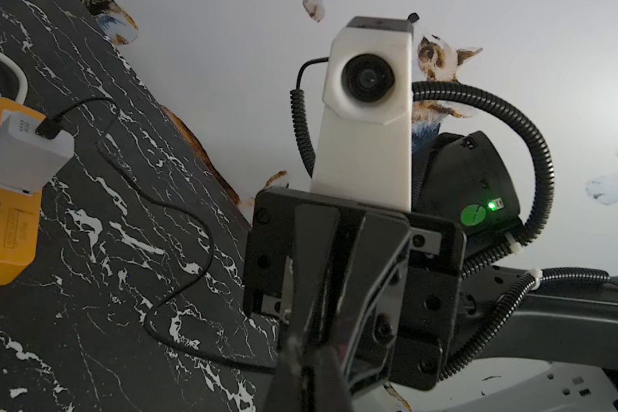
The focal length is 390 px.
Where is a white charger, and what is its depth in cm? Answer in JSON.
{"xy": [19, 157], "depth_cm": 30.6}
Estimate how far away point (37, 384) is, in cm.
29.1
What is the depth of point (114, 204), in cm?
44.6
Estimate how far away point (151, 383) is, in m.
0.364
